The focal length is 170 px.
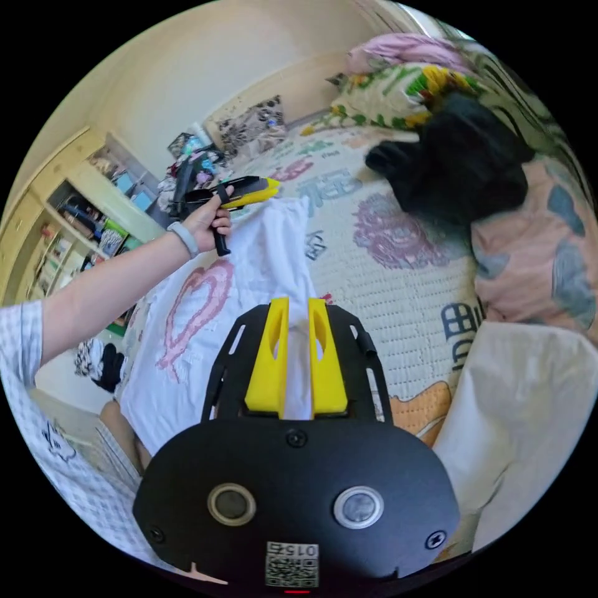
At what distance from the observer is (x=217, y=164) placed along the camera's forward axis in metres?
1.43

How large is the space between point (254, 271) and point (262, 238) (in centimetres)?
9.0

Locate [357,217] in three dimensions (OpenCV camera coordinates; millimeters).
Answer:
(103, -146, 266)

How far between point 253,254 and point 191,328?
0.21 m

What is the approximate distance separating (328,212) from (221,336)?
29.7 centimetres

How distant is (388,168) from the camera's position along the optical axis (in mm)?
257

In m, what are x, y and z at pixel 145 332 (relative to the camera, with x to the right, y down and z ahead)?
(-0.570, 0.108, 0.510)

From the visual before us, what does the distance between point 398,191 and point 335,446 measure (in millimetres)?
345

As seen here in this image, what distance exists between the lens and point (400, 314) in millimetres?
177

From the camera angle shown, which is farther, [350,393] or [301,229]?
[301,229]

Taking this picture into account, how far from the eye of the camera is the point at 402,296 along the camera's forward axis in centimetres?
18.4

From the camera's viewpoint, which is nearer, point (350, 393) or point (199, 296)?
point (350, 393)

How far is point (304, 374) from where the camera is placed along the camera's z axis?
0.645 ft

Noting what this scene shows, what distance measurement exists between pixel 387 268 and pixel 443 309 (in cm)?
8.6

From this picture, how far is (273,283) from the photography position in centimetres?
28.1

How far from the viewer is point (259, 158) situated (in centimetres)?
97.7

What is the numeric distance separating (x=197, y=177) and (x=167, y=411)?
91.82 inches

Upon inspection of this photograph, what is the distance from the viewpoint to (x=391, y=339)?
171 mm

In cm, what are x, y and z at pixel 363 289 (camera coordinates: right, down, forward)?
(8.4, -1.8, 20.9)

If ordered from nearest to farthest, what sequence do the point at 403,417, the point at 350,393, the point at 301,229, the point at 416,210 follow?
the point at 350,393 → the point at 403,417 → the point at 416,210 → the point at 301,229

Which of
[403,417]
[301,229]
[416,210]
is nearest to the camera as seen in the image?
[403,417]

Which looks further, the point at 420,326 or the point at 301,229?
the point at 301,229

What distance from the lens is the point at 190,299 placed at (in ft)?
1.30
